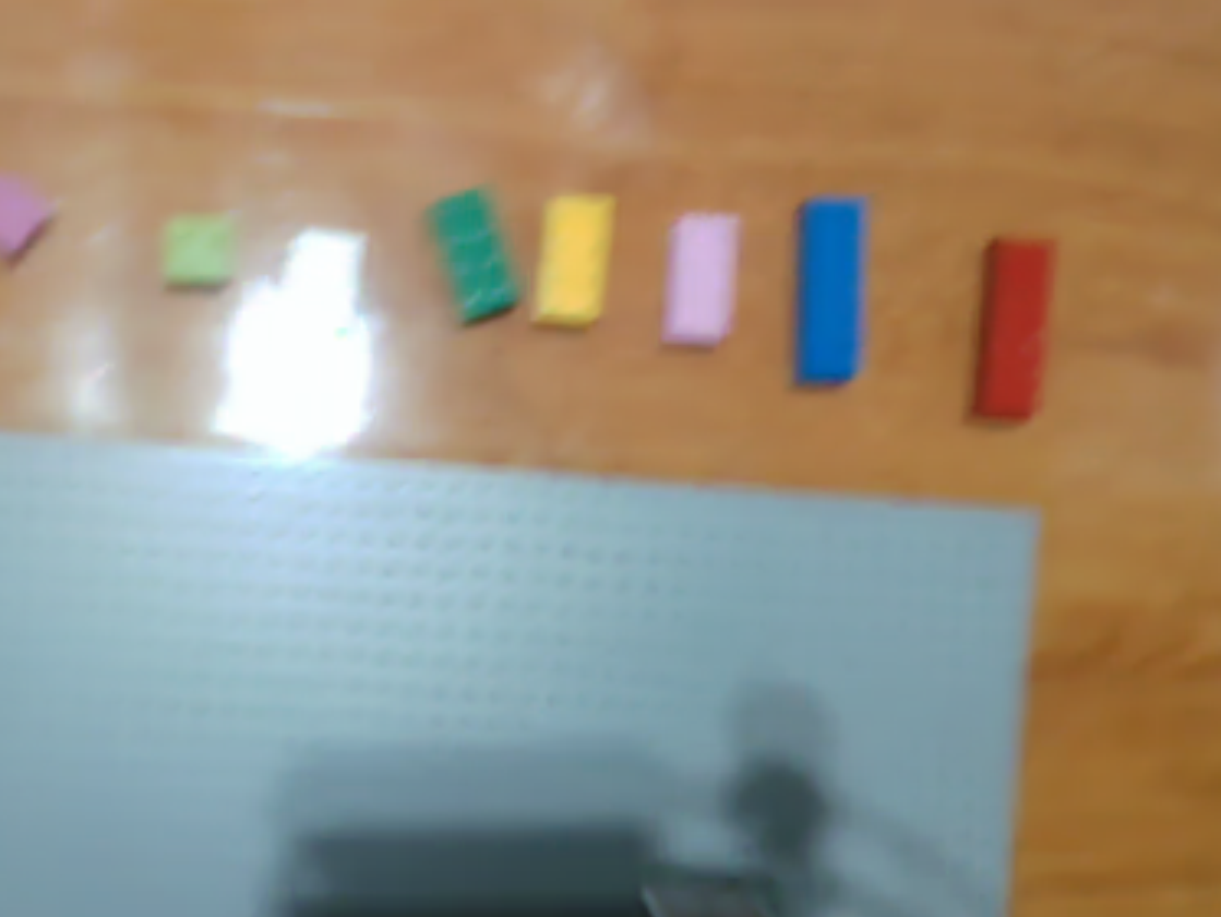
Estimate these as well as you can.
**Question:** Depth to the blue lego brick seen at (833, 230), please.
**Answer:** roughly 0.404 m

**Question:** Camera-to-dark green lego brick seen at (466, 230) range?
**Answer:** roughly 0.395 m

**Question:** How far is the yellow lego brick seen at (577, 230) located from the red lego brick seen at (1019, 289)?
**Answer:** roughly 0.124 m

